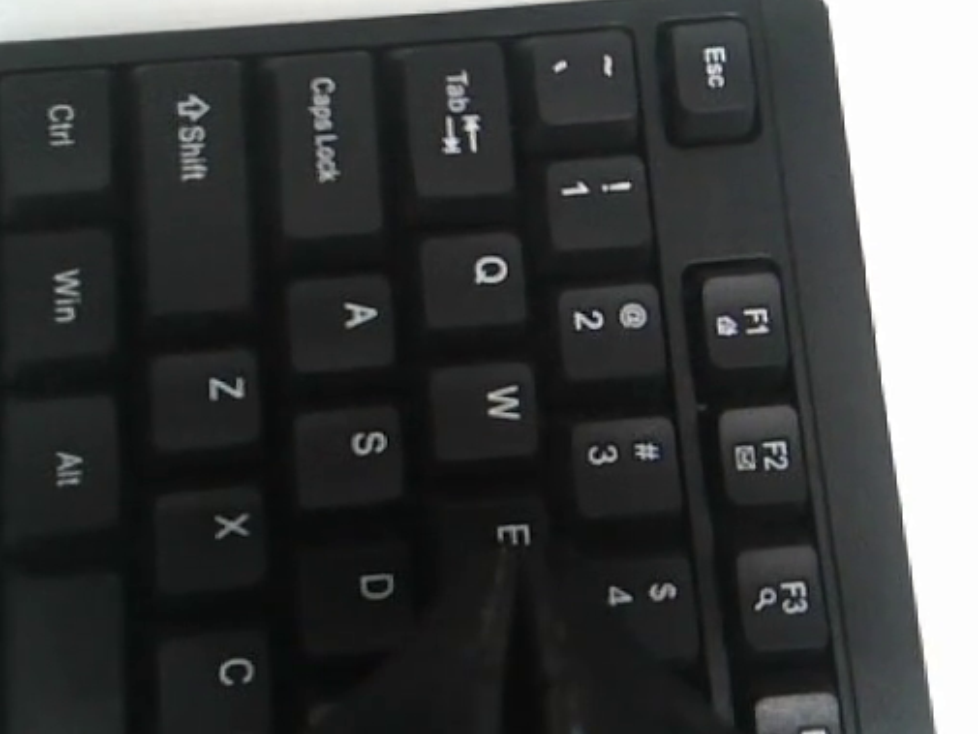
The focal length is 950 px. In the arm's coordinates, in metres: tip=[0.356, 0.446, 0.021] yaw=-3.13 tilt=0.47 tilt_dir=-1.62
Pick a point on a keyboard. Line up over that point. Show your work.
Keyboard: pixel (291, 316)
Spot straight below the gripper: (516, 651)
Error right in the picture ≈ -0.031 m
Error up in the picture ≈ 0.044 m
Picture right, in the arm's axes = (cos(yaw), sin(yaw)) = (cos(-3.13), sin(-3.13)) = (-1.000, -0.012)
Picture up, in the arm's axes = (-sin(yaw), cos(yaw)) = (0.012, -1.000)
Move = error right × picture right + error up × picture up = -0.031 × (-1.000, -0.012) + 0.044 × (0.012, -1.000) = (0.032, -0.044) m
New position = tip + move = (0.356, 0.446) + (0.032, -0.044) = (0.388, 0.402) m
Length of the move = √(0.032² + (-0.044)²) = 0.054 m
Lined up before moving (within 0.02 m)? 0.054 ≥ 0.02, so no
